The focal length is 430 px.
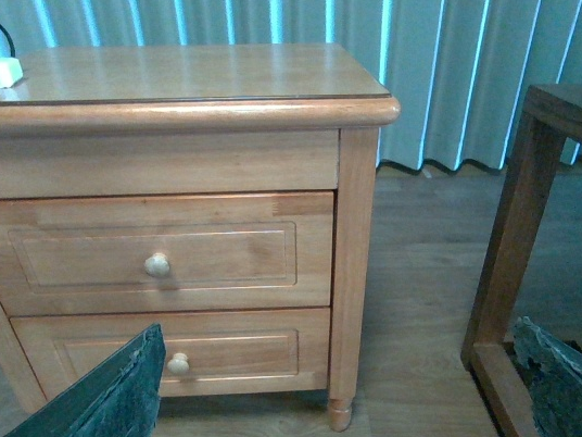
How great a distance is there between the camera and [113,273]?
473 mm

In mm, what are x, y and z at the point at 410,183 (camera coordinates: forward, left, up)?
(1382, -384, 112)

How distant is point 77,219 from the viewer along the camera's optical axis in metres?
0.44

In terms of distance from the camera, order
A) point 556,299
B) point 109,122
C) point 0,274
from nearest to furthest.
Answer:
point 109,122 < point 0,274 < point 556,299

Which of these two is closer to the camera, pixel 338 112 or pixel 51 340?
pixel 338 112

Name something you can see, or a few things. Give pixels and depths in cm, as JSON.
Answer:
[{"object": "drawer", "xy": [151, 252], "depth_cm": 46.2}]

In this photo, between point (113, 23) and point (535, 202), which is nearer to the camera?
point (535, 202)

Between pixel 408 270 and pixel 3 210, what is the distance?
30.98 inches

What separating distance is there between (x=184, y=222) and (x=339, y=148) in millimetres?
174

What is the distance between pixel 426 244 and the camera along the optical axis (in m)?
1.07

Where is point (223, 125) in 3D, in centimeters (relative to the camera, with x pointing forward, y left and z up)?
(38.8, 6.0, 8.2)

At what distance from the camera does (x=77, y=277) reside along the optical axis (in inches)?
18.62

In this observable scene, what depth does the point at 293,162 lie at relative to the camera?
41.6 centimetres

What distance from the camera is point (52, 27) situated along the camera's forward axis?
120.7 centimetres

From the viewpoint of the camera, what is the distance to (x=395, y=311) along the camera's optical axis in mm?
854

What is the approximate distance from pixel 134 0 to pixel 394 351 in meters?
1.11

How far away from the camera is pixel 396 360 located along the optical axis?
2.439 ft

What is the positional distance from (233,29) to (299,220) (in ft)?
3.24
